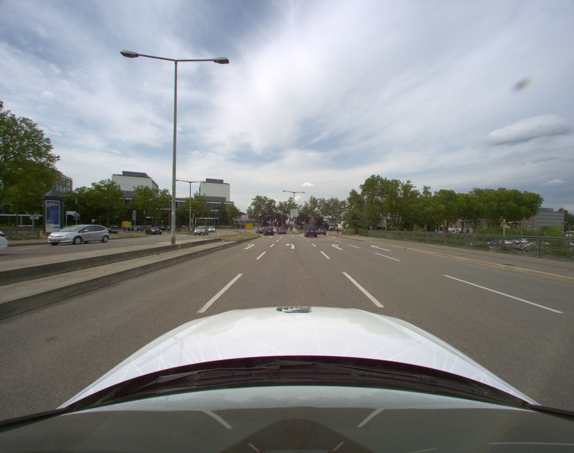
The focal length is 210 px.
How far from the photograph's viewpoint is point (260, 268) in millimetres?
7591

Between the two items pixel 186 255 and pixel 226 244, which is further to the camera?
pixel 226 244

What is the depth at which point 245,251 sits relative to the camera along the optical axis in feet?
42.4

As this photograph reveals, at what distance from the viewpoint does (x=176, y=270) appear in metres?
7.31

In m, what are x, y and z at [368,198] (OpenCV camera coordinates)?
(27.18, -9.48, 75.65)

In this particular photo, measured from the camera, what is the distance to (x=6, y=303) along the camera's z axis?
3.65 metres

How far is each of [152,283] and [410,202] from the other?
3395 inches

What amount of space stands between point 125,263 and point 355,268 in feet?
25.6

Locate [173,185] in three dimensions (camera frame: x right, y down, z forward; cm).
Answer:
(-635, -214, 1161)

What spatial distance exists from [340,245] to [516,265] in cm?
1014

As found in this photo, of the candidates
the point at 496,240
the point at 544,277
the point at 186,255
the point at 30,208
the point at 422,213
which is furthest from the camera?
the point at 422,213

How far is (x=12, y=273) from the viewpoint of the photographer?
190 inches

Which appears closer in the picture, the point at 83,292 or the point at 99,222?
the point at 83,292

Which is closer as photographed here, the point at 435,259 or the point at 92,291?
the point at 92,291

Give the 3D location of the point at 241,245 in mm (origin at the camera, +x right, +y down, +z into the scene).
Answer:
(-3971, 1604, 17050)

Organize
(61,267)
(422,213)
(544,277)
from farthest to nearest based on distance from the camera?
1. (422,213)
2. (544,277)
3. (61,267)

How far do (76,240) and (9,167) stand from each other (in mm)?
41604

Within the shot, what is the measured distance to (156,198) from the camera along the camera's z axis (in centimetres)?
6942

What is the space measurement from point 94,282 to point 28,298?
1315 mm

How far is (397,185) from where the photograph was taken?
8000 centimetres

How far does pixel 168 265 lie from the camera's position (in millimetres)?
8229

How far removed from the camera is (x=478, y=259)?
963 cm

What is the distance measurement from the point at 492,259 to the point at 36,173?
63.8 metres
